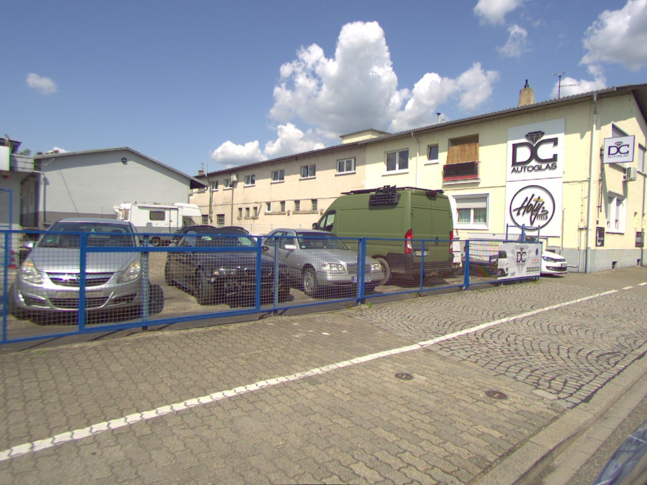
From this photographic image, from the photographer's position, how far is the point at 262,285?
24.5 feet

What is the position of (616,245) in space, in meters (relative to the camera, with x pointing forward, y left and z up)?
(18.49, -13.38, -0.11)

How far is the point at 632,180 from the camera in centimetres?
1987

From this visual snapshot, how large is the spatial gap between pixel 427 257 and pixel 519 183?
12567mm

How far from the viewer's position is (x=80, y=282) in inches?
217

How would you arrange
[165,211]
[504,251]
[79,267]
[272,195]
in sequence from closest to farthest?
[79,267] → [504,251] → [165,211] → [272,195]

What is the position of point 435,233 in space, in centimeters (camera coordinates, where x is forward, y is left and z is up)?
(1077, -299, 23)

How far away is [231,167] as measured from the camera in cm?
3925

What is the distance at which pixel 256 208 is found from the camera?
1448 inches

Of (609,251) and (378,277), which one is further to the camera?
(609,251)

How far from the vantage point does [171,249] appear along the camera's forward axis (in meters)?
5.22

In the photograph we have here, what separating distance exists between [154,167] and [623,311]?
32.5 m

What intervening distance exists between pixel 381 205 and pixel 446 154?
12.9m

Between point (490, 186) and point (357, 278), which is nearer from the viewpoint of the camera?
point (357, 278)

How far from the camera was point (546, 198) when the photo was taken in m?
18.2

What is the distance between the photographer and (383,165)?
83.7ft

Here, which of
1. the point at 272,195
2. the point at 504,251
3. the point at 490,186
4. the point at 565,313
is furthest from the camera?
the point at 272,195

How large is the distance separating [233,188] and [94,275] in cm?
3583

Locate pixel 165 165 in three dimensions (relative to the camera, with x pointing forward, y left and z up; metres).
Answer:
(33.06, 13.08, 6.14)

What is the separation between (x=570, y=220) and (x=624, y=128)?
564cm

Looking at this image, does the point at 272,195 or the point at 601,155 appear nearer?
the point at 601,155

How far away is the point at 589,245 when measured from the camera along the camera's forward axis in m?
17.0

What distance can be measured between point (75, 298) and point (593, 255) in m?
18.6
